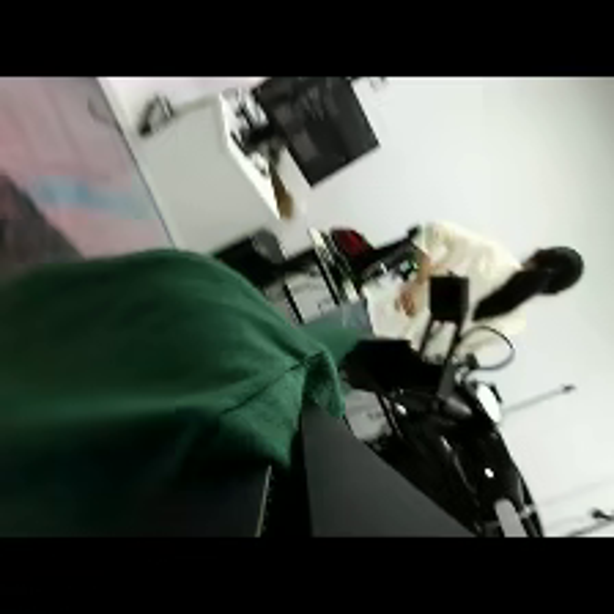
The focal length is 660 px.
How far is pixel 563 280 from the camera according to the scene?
7.305ft

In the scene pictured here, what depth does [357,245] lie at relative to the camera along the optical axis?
305.2cm

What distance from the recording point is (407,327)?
92.34 inches

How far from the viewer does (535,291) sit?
2.227 meters

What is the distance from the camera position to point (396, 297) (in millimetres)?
2372

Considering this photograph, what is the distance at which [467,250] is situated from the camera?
228.5 centimetres
